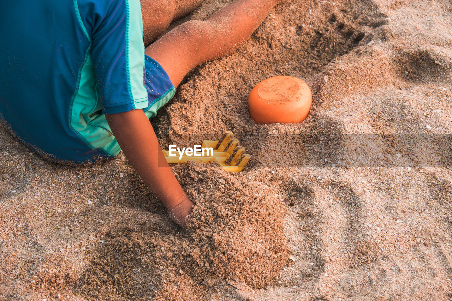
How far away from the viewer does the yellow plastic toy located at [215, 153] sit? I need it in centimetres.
92.3

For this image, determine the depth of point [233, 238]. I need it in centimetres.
74.8

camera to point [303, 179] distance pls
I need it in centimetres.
86.3

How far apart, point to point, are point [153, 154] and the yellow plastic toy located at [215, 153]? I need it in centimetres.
18.1

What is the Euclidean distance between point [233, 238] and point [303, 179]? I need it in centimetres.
18.3

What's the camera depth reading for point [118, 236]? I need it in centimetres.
78.0

